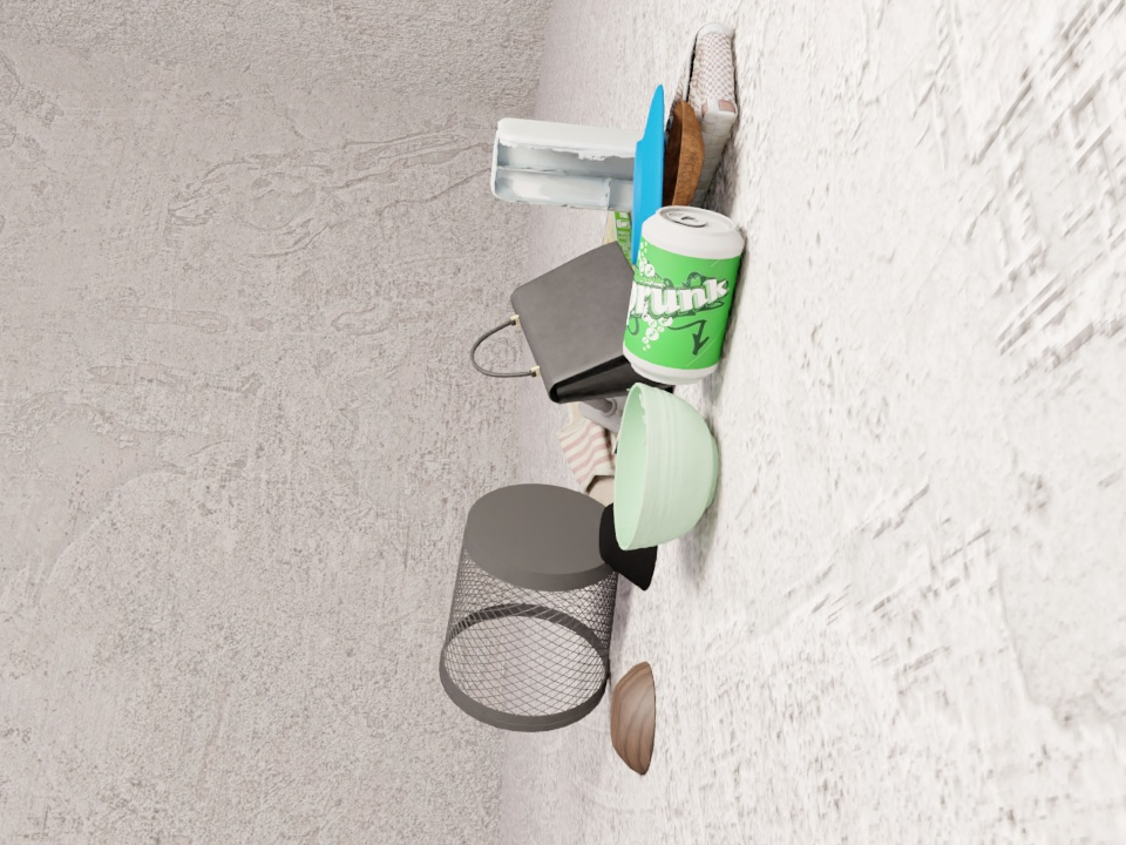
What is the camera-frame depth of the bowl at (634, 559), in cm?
121.9
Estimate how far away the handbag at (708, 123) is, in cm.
105.6
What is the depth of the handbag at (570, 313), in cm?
115.9
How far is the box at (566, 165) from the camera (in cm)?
124.7
